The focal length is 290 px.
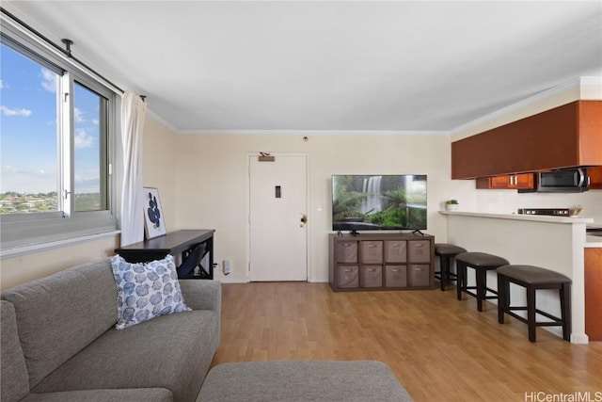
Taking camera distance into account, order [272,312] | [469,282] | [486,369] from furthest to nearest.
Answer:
[469,282], [272,312], [486,369]

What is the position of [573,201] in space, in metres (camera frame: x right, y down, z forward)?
(4.01, 0.01, 4.30)

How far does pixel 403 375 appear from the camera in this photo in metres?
2.17

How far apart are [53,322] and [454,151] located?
202 inches

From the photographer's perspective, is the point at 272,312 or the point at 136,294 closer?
the point at 136,294

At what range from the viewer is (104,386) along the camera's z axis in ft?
4.60

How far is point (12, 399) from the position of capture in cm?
122

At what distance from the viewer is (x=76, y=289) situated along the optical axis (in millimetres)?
1675

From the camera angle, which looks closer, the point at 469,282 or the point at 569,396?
the point at 569,396

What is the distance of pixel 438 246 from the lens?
434 centimetres

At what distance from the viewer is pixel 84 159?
8.21ft

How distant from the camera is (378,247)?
422cm

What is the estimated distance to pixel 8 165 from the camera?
6.01 feet

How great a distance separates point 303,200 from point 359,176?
0.95 metres

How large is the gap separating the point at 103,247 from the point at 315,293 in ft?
8.55

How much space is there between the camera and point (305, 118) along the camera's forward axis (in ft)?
13.0

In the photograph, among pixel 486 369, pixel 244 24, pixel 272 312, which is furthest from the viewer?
pixel 272 312

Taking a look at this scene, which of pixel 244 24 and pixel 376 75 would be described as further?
pixel 376 75

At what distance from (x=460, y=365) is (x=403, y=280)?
1.97 meters

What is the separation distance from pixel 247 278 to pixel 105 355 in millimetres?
3042

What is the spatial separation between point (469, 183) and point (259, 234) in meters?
3.53

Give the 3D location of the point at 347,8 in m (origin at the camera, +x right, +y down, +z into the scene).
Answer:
(0.27, -1.12, 1.69)

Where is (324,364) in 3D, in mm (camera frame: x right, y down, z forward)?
(124, 849, 1517)
